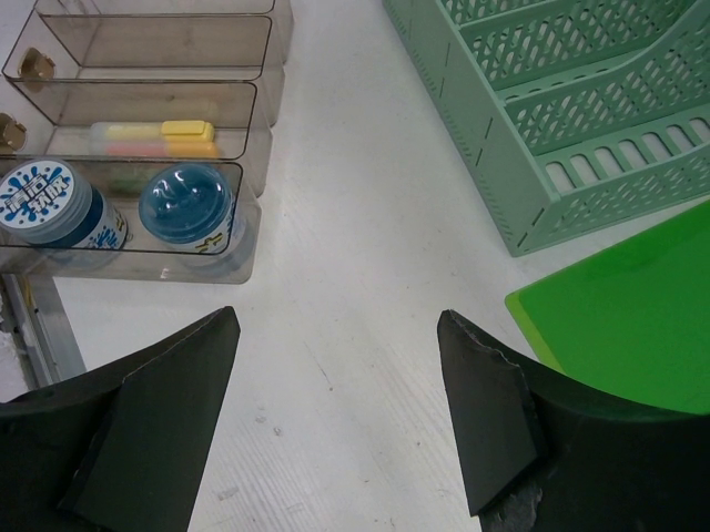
Query: Would the gripper's fingertips need to travel 39 cm or less in a straight line to reach the green folder at (619, 320)? (Y/N)
Result: Y
Query: If the robot picked up the tray at (572, 105), which way would it have to carry it in the image to reach the green folder at (619, 320), down or up?
Result: down
Query: Does steering the gripper right carry it toward the tray at (572, 105)? (Y/N)
Result: Y
Query: Is a 10 cm forward movement of the gripper going to undershoot the tray at (572, 105) with the fingertips? (Y/N)
Result: Y
